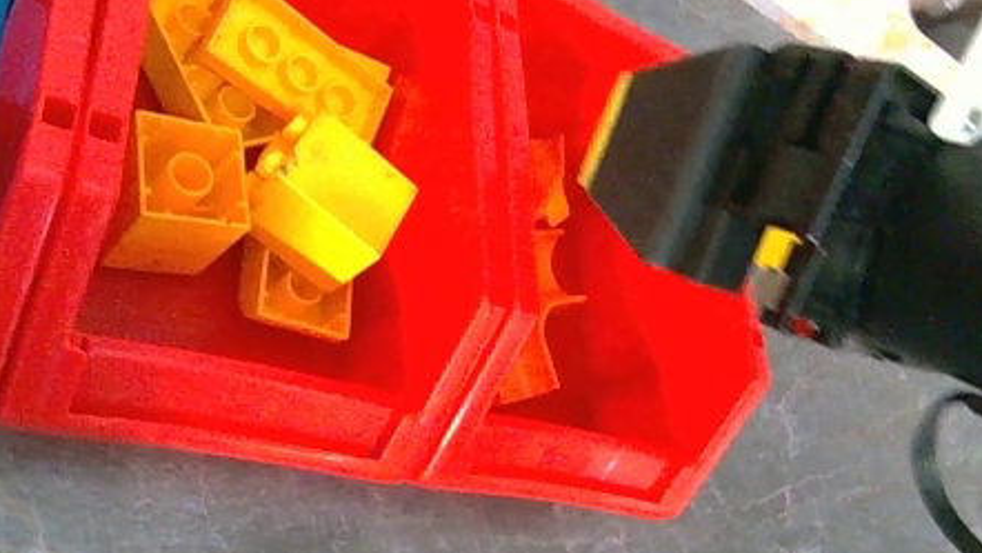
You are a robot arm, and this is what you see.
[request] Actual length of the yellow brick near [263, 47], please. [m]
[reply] Approx. 0.07 meters
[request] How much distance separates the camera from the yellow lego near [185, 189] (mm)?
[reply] Approx. 239 millimeters
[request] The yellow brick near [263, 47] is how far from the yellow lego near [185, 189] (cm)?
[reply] Approx. 7 centimeters
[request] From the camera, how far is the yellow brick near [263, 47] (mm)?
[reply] Approx. 283 millimeters
